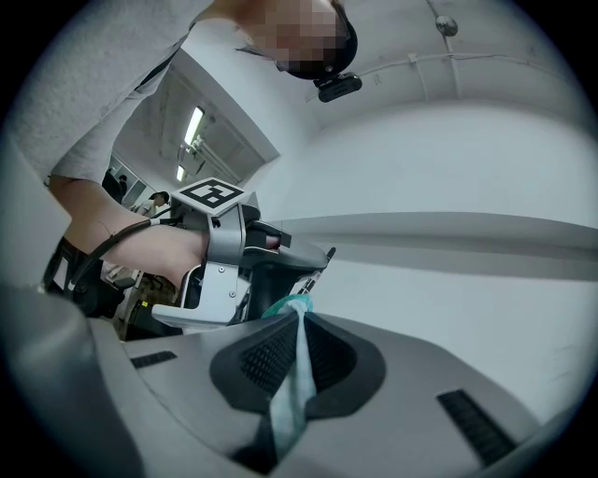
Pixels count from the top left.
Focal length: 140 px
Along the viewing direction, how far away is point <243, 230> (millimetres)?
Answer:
120 mm
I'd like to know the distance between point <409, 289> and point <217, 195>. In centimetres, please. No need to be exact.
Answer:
62 cm
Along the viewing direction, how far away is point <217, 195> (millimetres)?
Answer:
131 mm
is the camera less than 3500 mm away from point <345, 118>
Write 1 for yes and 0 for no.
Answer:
1
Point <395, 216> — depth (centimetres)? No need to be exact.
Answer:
49 cm
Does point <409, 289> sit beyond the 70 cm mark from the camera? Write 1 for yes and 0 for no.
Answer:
0
